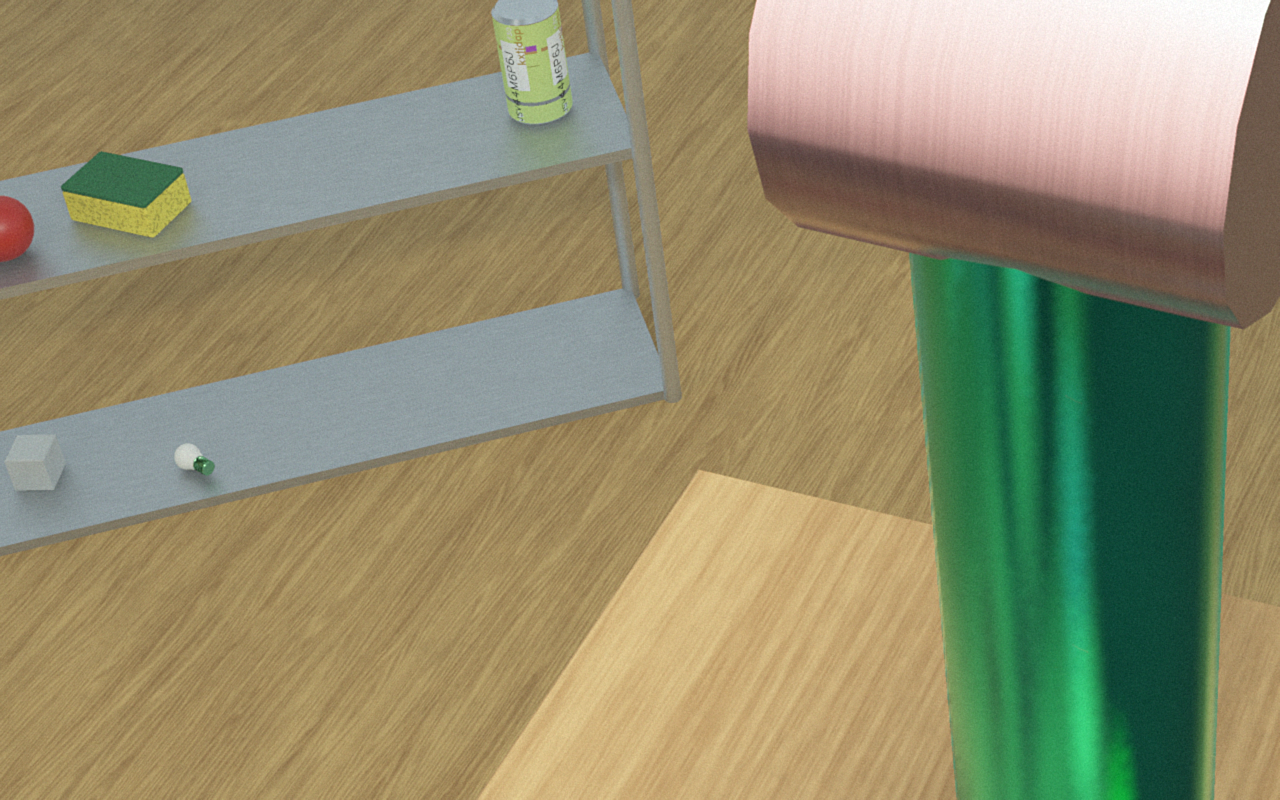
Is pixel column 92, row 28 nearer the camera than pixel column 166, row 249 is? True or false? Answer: false
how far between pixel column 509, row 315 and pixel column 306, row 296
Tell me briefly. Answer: ~0.26 meters
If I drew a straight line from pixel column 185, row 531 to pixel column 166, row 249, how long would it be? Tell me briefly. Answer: Roughly 0.33 meters.
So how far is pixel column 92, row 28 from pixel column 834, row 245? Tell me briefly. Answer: Looks like 1.21 meters.
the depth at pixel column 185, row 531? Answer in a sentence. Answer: Pixel column 185, row 531 sits about 2.41 meters away.
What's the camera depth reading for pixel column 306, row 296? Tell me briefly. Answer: Depth: 2.71 meters.
